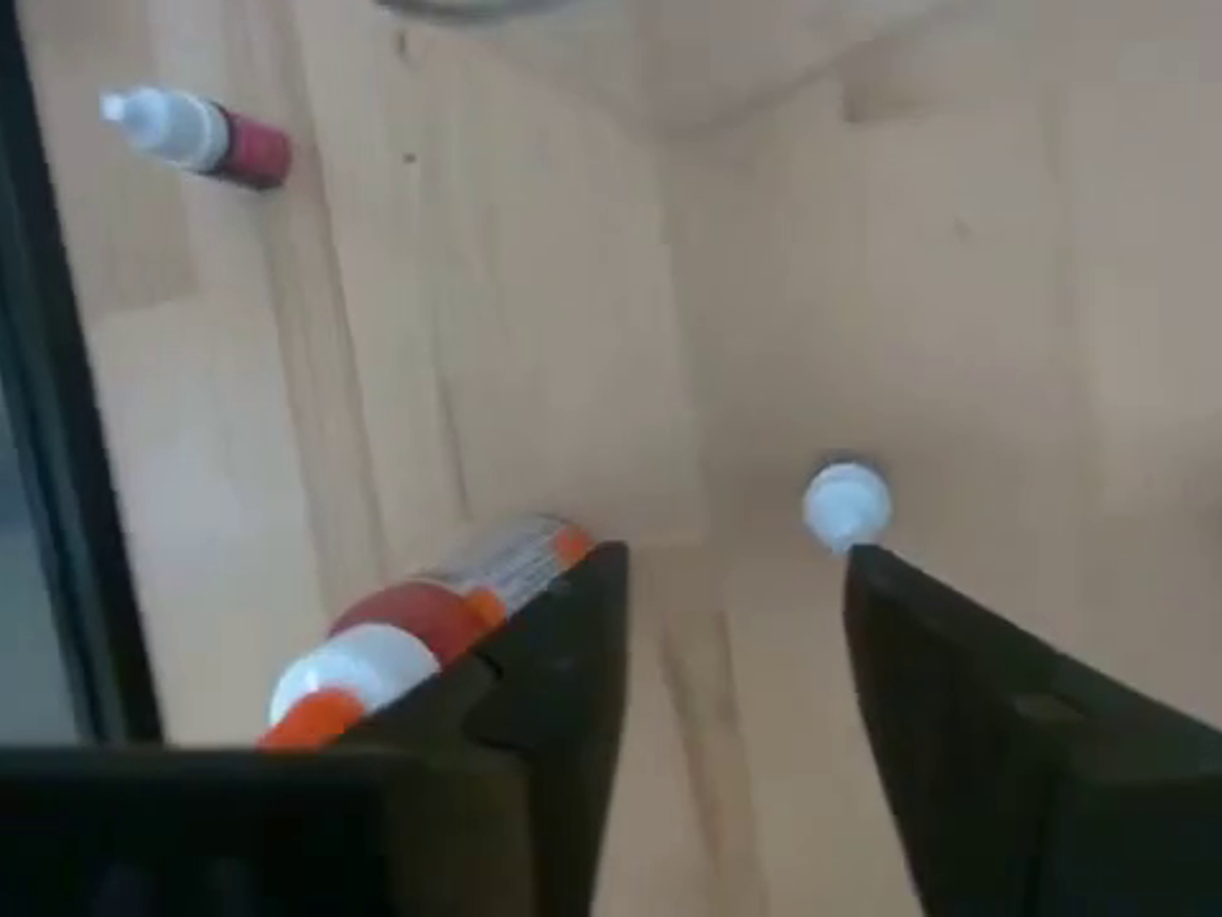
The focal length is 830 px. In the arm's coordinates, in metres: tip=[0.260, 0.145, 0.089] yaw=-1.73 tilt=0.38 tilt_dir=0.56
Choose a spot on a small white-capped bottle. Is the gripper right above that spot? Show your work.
Small white-capped bottle: pixel (846, 505)
Going straight down, the gripper lands at: (808, 505)
Offset right in the image ~ 0.008 m
Offset up in the image ~ 0.000 m
Image right, in the arm's axes = (cos(yaw), sin(yaw)) = (cos(-1.73), sin(-1.73)) = (-0.159, -0.987)
Image up, in the arm's axes = (-sin(yaw), cos(yaw)) = (0.987, -0.159)
Move = offset right * image right + offset up * image up = 0.008 * (-0.159, -0.987) + 0.000 * (0.987, -0.159) = (-0.001, -0.008) m
Goal = tip + move = (0.260, 0.145) + (-0.001, -0.008) = (0.259, 0.137) m
Distance to move = sqrt((-0.001)**2 + (-0.008)**2) = 0.008 m
Lined up (within 0.02 m)? 0.008 < 0.02, so yes
